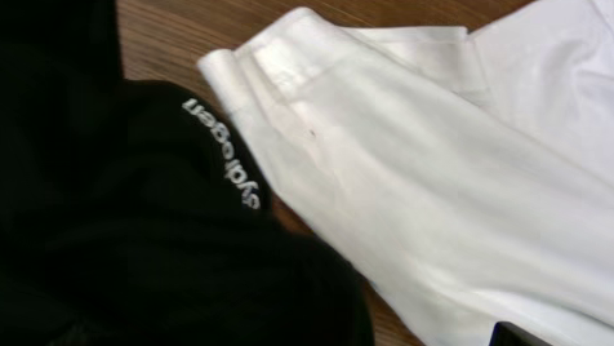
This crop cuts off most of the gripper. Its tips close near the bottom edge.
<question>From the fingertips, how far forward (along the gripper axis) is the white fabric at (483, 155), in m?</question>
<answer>0.142 meters.</answer>
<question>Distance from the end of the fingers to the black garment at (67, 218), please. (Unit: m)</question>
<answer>0.096 meters.</answer>
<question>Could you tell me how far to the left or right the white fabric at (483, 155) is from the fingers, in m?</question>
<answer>0.103 meters right.</answer>
